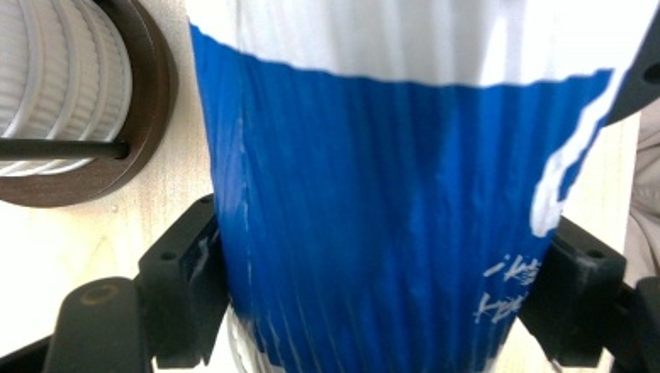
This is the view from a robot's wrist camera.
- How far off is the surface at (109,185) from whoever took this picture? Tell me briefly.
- The surface at (109,185) lies at roughly 15.5 cm from the camera.
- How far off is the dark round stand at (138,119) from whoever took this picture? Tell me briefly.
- The dark round stand at (138,119) lies at roughly 15.2 cm from the camera.
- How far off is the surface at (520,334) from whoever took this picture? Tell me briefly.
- The surface at (520,334) lies at roughly 16.8 cm from the camera.
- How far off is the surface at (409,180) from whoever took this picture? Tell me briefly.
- The surface at (409,180) lies at roughly 4.3 cm from the camera.
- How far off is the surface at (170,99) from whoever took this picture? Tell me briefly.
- The surface at (170,99) lies at roughly 16.2 cm from the camera.
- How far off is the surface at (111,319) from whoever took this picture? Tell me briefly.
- The surface at (111,319) lies at roughly 4.9 cm from the camera.
